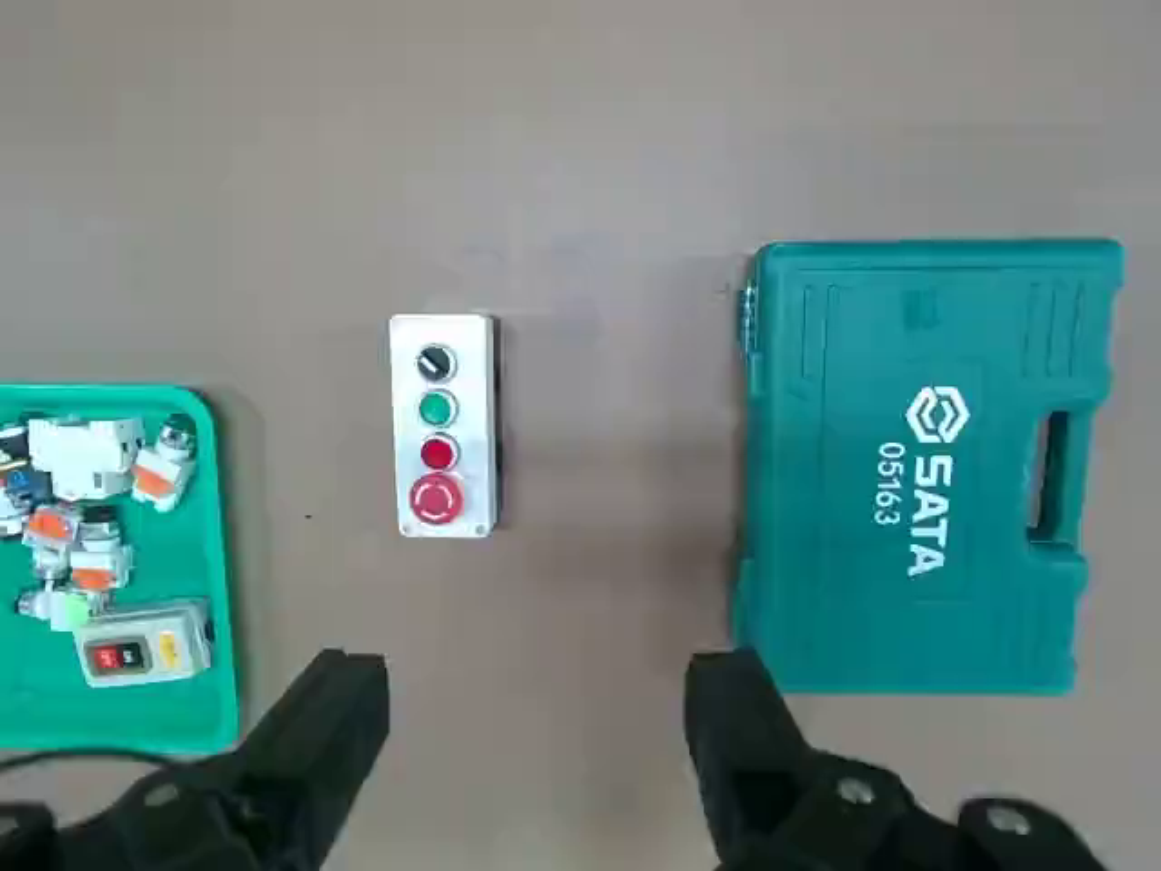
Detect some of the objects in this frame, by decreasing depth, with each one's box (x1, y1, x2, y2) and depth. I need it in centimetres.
- green plastic tray: [0, 385, 239, 753]; 65.4 cm
- white electrical connector: [27, 419, 143, 501]; 58.1 cm
- white electrical connector: [390, 314, 499, 539]; 51.0 cm
- teal plastic tool case: [735, 240, 1121, 693]; 50.4 cm

